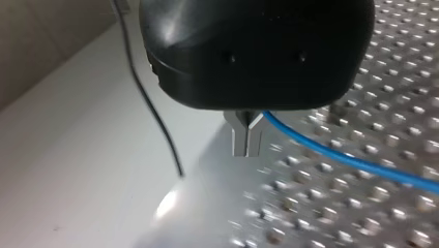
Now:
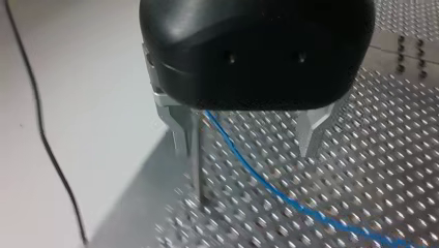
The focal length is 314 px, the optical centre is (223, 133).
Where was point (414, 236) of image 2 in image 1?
out of view
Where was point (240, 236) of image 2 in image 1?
[408, 144]
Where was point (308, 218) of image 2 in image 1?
out of view
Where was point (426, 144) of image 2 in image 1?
out of view
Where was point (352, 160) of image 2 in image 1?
out of view
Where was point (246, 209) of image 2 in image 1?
[407, 112]
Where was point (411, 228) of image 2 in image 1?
out of view
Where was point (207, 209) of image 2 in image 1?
[344, 121]
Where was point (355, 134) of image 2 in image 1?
out of view
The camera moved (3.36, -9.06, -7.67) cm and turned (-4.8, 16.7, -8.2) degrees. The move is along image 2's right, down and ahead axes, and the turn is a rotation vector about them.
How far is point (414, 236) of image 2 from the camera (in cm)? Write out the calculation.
Match in image 1: out of view, so can't triangulate
Depth by eye ≈ 28.9 cm
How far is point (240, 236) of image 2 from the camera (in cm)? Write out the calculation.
Match in image 1: (408, 144)
Lens distortion: small
With the camera's turn undone = (408, 144) rotated by (4.8, -16.7, 8.2) degrees = (299, 135)
Disparity in y = 135 - 236 = -101 px
Pixels from centre = 135 - 133 = 2 px
Depth = (focal length · move down - pixels from centre · move ahead) / disparity = (314 · (-9.06) - 2 · (-7.67)) / (-101) = (-2844.84 - (-15.34)) / (-101) = -2829.5 / (-101) = 28.0 cm
